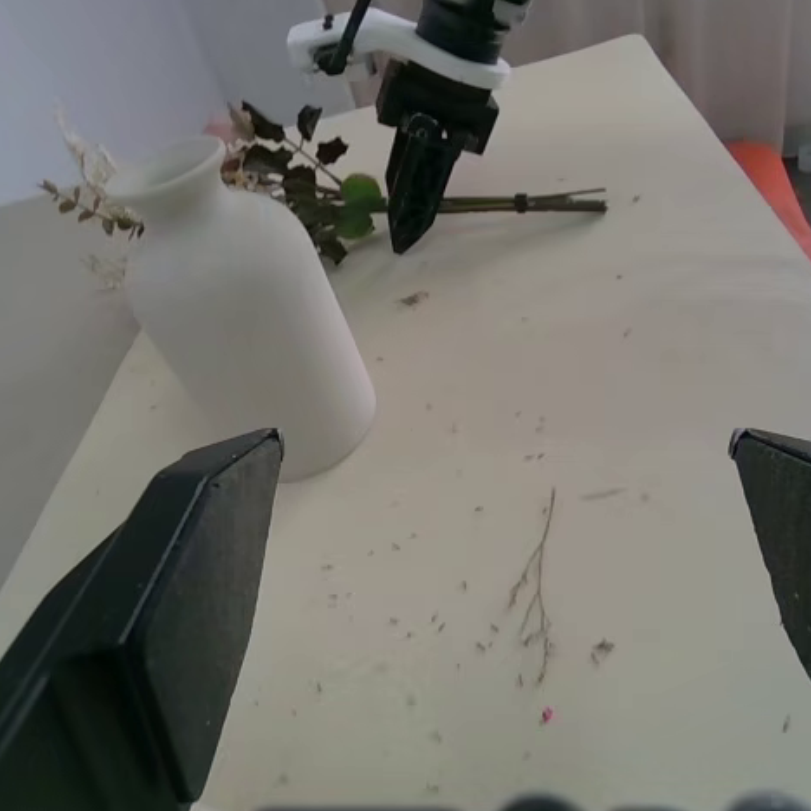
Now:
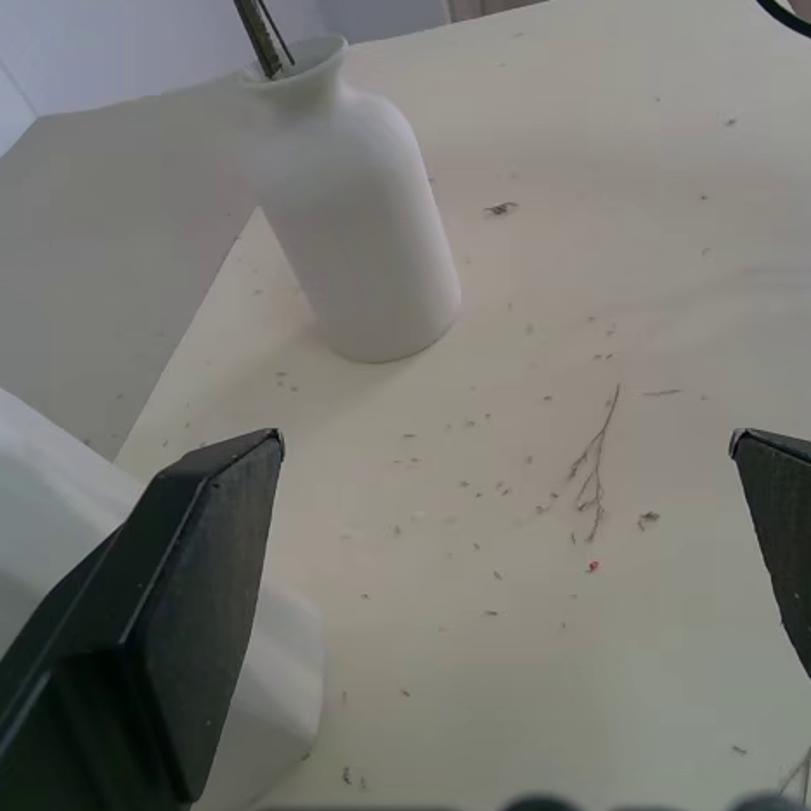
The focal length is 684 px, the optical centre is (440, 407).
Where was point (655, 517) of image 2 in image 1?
[610, 646]
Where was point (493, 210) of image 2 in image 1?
[404, 301]
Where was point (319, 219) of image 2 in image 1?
[206, 333]
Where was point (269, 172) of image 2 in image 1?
[144, 286]
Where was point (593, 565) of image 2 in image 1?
[547, 714]
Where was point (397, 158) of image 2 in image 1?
[291, 261]
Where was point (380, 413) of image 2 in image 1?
[293, 540]
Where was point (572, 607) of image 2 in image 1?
[529, 770]
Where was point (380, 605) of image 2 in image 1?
[303, 787]
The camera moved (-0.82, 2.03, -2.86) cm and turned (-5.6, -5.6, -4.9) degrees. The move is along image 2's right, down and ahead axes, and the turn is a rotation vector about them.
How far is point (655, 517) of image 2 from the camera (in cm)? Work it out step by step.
Same point in image 1: (610, 646)
Lens distortion: small
Corrected for the turn = (610, 646) rotated by (5.6, 5.6, 4.9) degrees = (658, 595)
Shift in y = 595 - 517 = 78 px
Pixels from centre = 595 - 407 = 188 px
Depth = (focal length · move down - pixels from centre · move ahead) / shift = (684 · 2.03 - 188 · (-2.86)) / 78 = (1388.52 - (-537.68)) / 78 = 1926.2 / 78 = 24.7 cm
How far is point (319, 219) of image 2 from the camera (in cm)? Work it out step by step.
Same point in image 1: (206, 333)
Lens distortion: small
Corrected for the turn = (206, 333) rotated by (5.6, 5.6, 4.9) degrees = (285, 251)
Shift in x = 285 - 319 = -34 px
Pixels from centre = 285 - 440 = -155 px
Depth = (focal length · move right - pixels from centre · move ahead) / shift = (684 · (-0.82) - (-155) · (-2.86)) / (-34) = (-560.88 - 443.3) / (-34) = -1004.18 / (-34) = 29.5 cm
